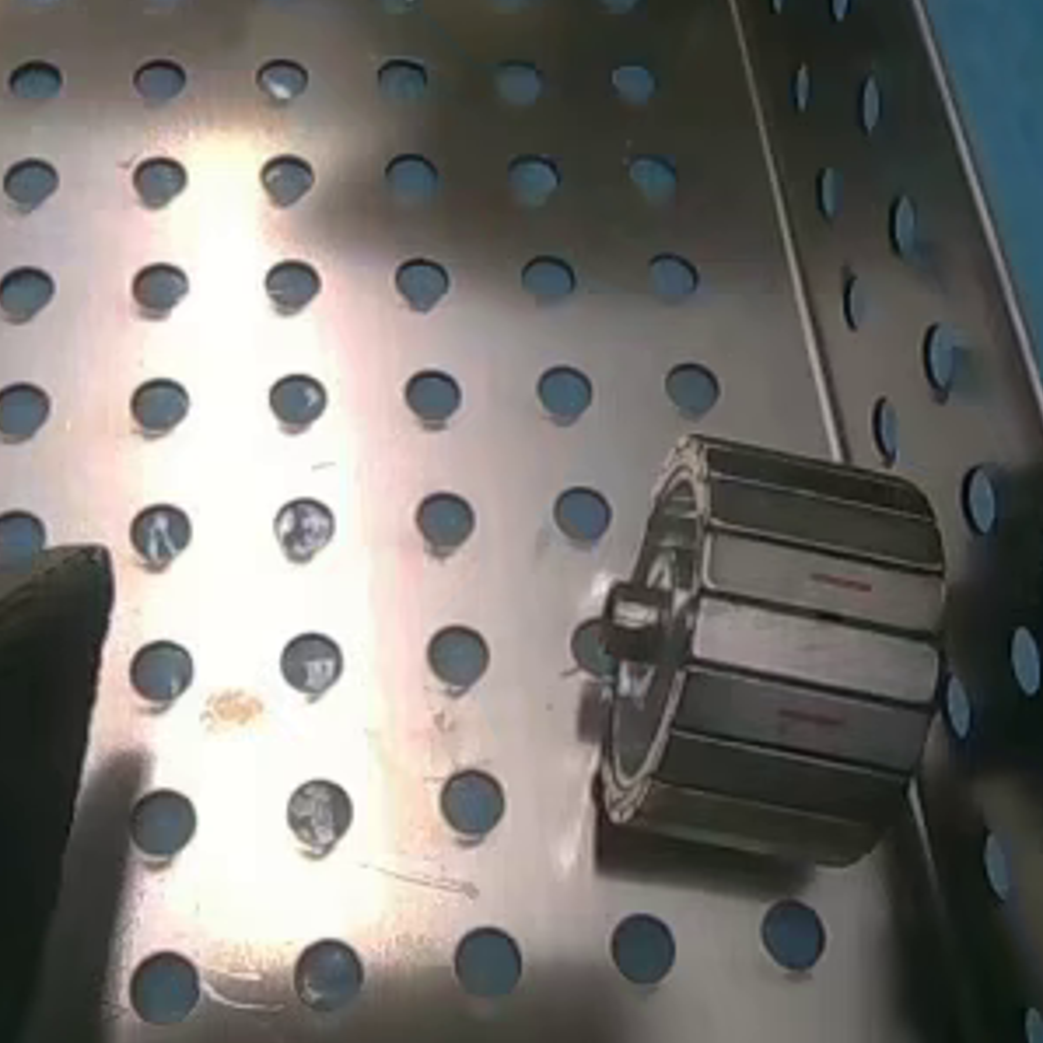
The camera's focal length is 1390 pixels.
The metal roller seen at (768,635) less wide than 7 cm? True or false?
true
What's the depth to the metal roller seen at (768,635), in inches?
4.4 in
